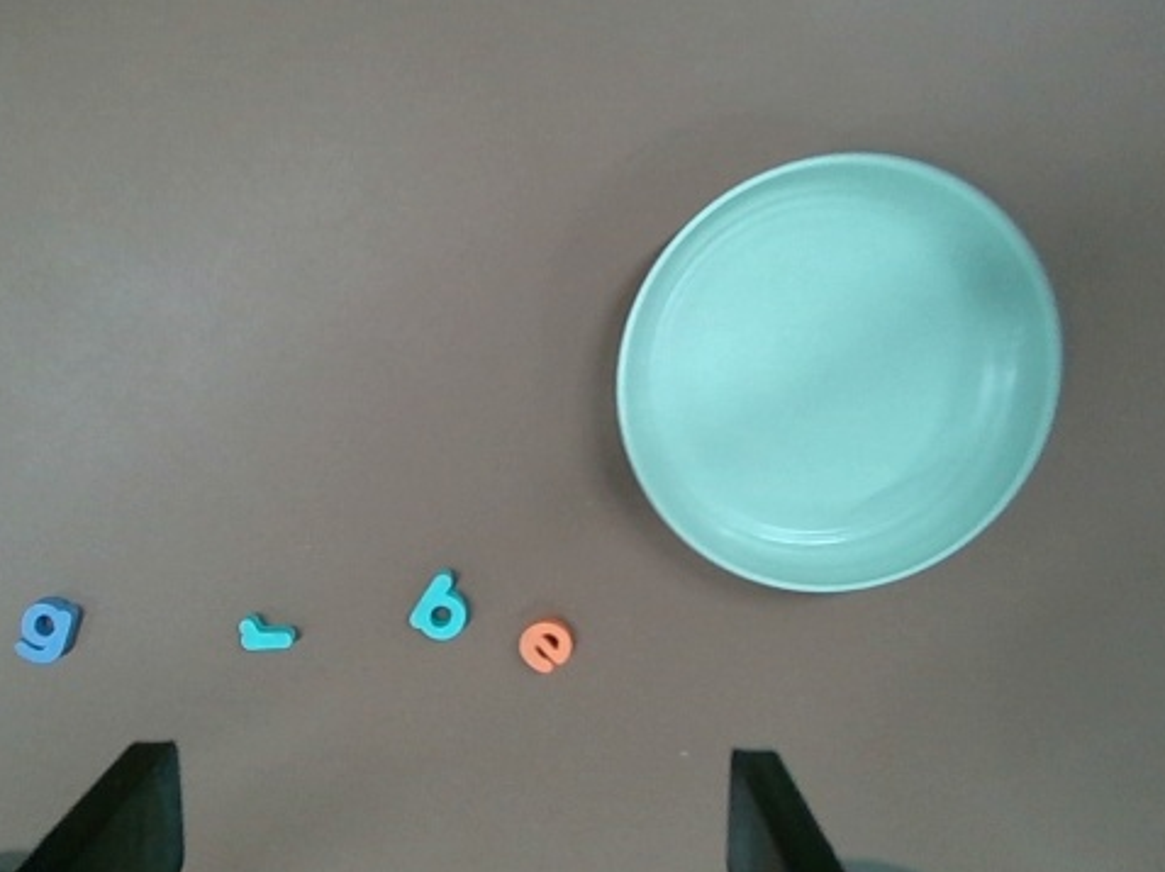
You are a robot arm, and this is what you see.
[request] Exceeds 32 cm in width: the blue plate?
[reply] No.
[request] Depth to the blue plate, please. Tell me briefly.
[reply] Close to 44.0 cm.
